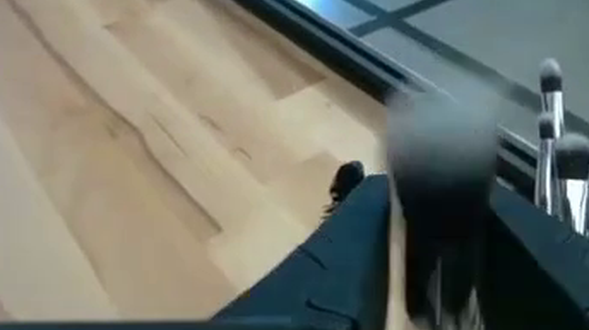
Of the surface at (437, 294) and the surface at (47, 118), the one with the larger depth is the surface at (47, 118).
Of the surface at (350, 115) and the surface at (86, 262), the one with the larger depth is the surface at (350, 115).
Of the surface at (365, 310) and the surface at (581, 153), the one with the larger depth is the surface at (581, 153).
The surface at (225, 125) lies at roughly 34.2cm from the camera.
The actual distance between the surface at (350, 115) and the surface at (47, 118) is close to 18.1cm.
